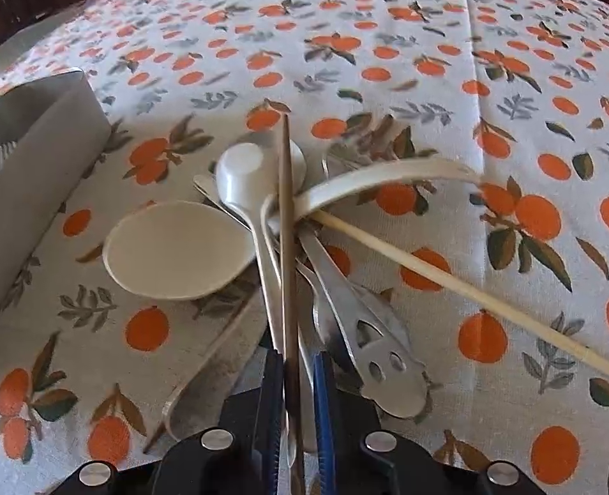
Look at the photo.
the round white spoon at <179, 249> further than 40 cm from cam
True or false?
false
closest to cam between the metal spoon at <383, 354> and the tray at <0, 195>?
metal spoon
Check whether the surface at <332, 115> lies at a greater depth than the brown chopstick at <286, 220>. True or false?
true
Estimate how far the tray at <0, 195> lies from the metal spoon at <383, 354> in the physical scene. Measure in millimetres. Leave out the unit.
207
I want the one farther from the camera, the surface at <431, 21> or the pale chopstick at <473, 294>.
surface at <431, 21>
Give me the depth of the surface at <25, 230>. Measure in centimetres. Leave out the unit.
18.8
